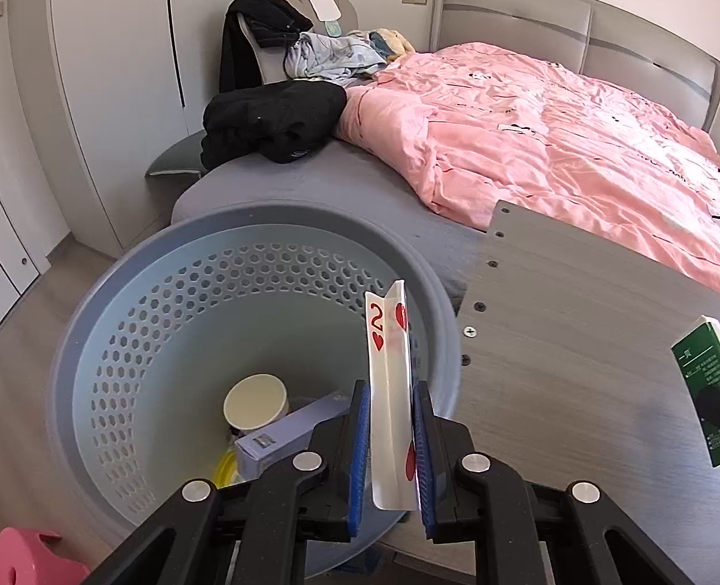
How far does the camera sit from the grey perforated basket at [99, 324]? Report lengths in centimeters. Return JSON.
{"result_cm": 21.3}
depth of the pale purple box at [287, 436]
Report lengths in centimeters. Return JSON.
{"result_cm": 31.0}
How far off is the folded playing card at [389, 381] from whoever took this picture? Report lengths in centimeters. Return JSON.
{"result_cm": 12.2}
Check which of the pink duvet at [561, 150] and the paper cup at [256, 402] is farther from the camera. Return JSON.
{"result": "pink duvet"}
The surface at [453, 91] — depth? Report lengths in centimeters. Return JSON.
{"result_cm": 97.8}
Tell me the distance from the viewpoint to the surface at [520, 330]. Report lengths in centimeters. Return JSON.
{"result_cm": 21.6}
